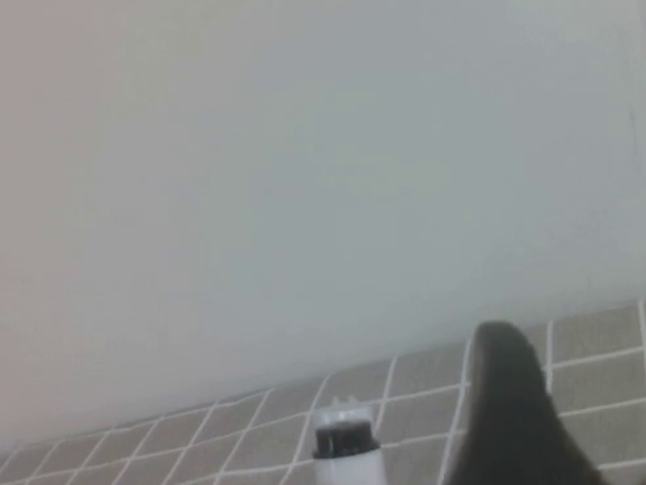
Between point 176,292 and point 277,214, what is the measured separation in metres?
0.100

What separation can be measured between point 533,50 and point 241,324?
0.259 m

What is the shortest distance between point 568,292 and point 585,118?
0.342 ft

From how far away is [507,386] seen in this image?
92 mm

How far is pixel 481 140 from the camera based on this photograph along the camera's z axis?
1.406 feet

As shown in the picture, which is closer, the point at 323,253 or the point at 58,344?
the point at 323,253

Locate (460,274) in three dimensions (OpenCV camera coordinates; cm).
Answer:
(8.2, 1.9, 46.9)

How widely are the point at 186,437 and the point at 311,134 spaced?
0.723 feet

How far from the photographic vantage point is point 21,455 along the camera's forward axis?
633 mm

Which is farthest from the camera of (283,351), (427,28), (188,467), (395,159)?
(283,351)

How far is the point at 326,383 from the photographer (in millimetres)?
506

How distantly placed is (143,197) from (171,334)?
0.341ft

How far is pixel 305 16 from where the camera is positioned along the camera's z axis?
0.427m

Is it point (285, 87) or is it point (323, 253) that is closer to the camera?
point (285, 87)

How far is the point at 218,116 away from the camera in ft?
1.541

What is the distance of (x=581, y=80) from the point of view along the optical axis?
40.0 cm

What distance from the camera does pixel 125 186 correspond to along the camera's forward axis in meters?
0.511

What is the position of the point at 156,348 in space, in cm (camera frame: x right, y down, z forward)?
(-11.7, 7.5, 56.5)

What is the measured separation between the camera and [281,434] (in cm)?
47.3

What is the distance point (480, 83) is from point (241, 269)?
0.642 feet

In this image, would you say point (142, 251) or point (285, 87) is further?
point (142, 251)

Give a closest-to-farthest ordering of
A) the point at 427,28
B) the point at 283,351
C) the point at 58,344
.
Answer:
the point at 427,28 → the point at 283,351 → the point at 58,344

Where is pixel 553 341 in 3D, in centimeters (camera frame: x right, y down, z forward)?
(13.0, 5.6, 44.5)
